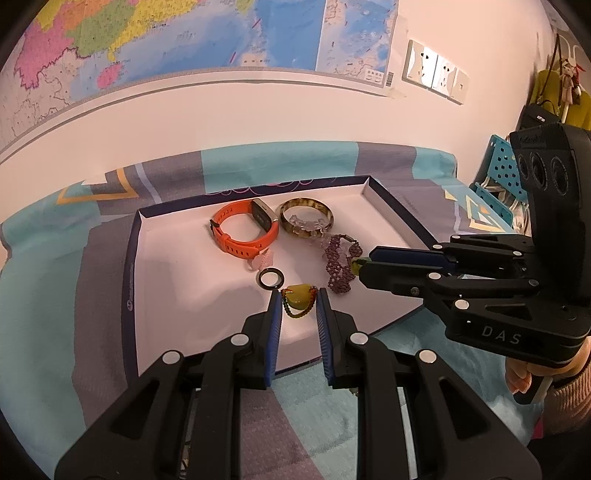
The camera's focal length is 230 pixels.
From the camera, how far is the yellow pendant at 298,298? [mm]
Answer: 122
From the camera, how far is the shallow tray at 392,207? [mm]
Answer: 271
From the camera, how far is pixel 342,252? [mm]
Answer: 222
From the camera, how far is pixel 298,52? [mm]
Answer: 230
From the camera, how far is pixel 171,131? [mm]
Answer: 239
